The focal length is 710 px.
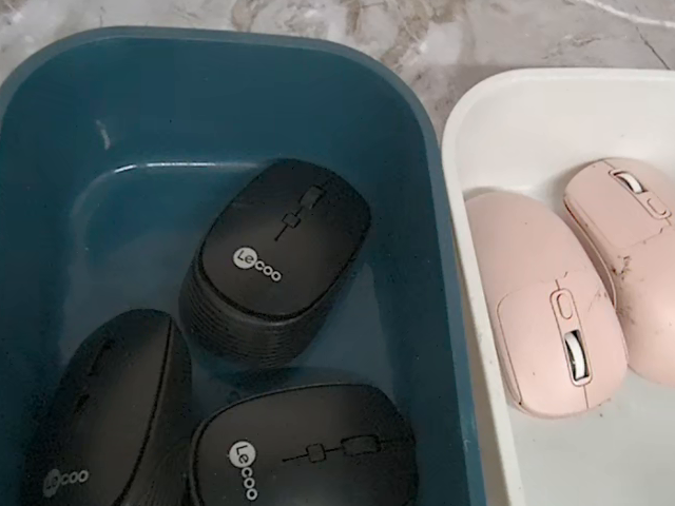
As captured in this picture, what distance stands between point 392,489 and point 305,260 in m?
0.094

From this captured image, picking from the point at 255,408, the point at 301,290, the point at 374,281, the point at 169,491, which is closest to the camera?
the point at 169,491

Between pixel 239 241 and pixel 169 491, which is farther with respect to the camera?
pixel 239 241

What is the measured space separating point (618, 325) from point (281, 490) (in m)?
0.160

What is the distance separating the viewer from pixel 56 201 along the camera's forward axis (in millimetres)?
309

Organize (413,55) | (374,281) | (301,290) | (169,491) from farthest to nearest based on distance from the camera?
(413,55), (374,281), (301,290), (169,491)

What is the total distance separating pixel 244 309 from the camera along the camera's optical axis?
28.0 centimetres

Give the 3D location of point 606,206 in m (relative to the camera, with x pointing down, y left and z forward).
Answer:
(-0.019, -0.125, 0.323)

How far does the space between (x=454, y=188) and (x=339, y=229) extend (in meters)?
0.057

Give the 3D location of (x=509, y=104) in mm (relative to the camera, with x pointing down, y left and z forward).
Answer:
(-58, -76, 316)

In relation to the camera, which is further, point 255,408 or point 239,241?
point 239,241

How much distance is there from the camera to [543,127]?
331 mm

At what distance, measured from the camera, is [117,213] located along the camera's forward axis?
0.326 m

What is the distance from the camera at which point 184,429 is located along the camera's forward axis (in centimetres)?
25.0

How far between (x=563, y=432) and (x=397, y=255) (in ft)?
0.340

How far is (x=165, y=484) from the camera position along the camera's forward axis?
233 millimetres

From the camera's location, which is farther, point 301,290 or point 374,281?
point 374,281

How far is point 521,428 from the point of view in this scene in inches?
11.74

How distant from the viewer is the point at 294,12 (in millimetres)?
402

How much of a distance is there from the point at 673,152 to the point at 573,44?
0.103m

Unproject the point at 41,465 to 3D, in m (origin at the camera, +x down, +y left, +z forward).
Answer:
(0.069, 0.100, 0.246)

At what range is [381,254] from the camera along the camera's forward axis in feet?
1.063

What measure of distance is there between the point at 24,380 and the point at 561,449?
21.6cm
